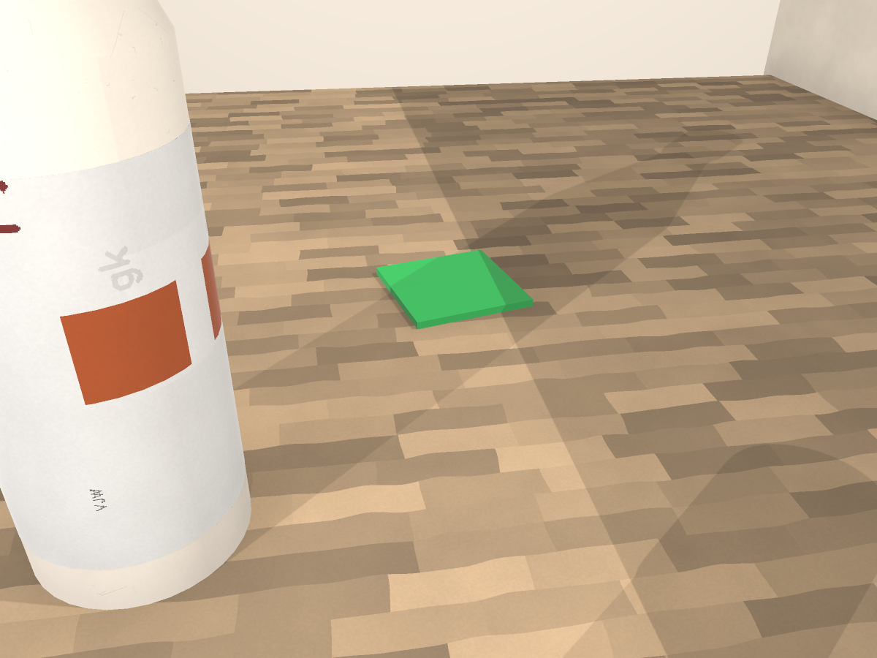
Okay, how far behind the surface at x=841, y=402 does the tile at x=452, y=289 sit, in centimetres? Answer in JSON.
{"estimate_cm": 6}

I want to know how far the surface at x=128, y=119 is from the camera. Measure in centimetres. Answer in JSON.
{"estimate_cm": 14}

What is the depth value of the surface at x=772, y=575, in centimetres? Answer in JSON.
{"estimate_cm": 21}

